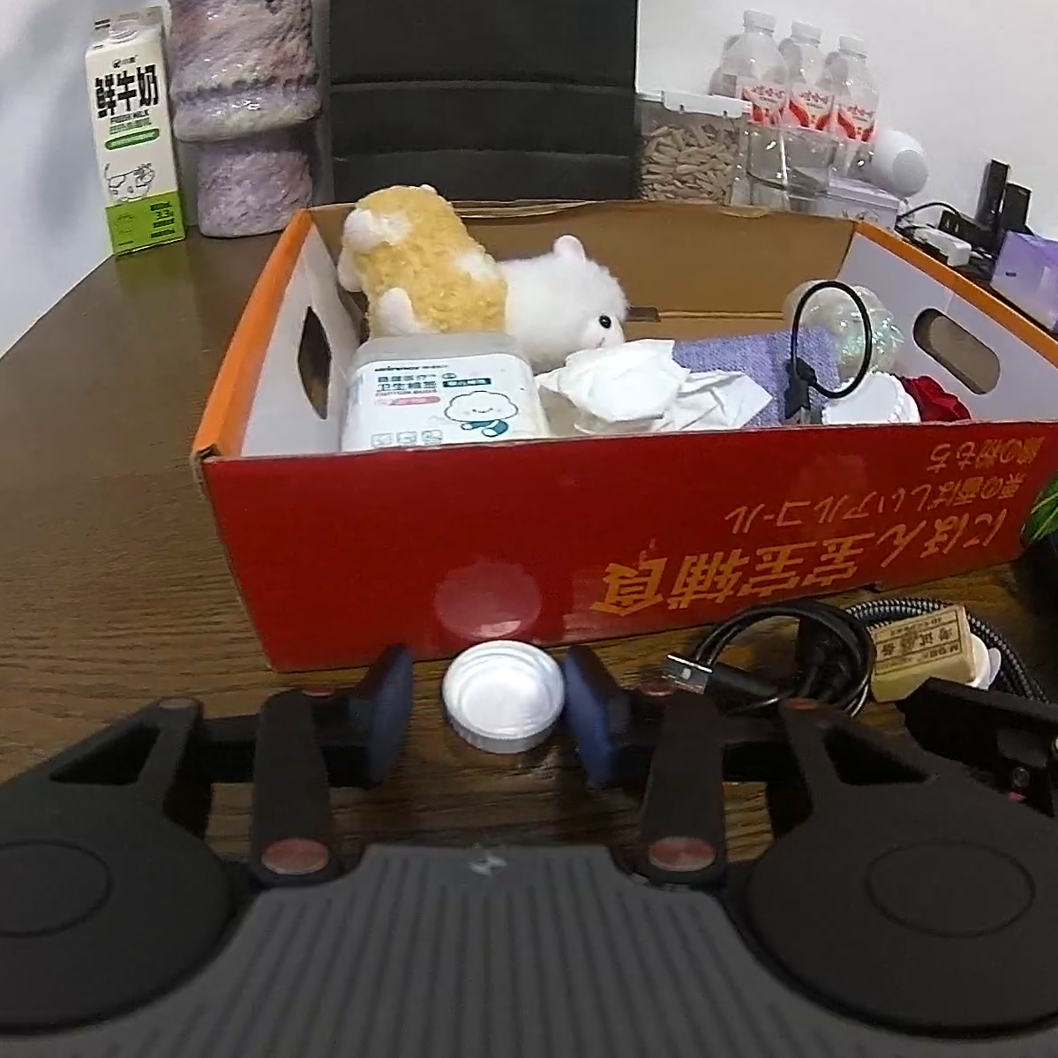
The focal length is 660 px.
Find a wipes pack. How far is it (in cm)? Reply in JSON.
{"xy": [438, 391], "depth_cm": 20.1}
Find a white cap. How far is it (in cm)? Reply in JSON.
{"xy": [502, 697], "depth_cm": 15.1}
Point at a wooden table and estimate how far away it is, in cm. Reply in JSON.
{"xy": [11, 581], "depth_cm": 19.5}
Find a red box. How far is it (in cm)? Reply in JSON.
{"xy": [672, 545], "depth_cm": 15.6}
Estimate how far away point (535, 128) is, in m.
0.487
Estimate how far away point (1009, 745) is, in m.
0.098
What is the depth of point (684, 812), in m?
0.068
